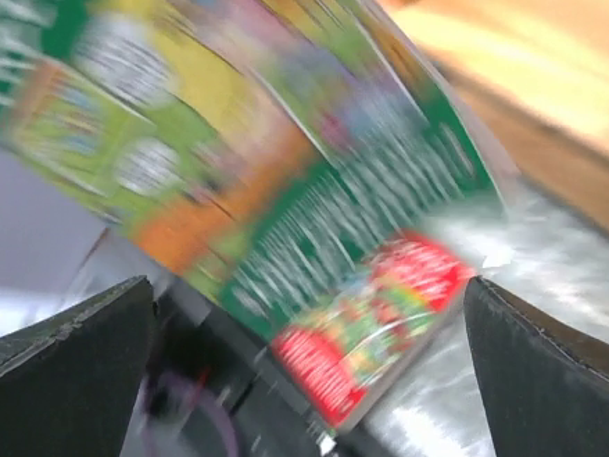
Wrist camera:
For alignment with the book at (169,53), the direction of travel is left.
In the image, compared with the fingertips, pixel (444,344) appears lower.
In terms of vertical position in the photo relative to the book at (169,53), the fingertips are further down.
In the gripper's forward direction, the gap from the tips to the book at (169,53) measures 7.3 cm.
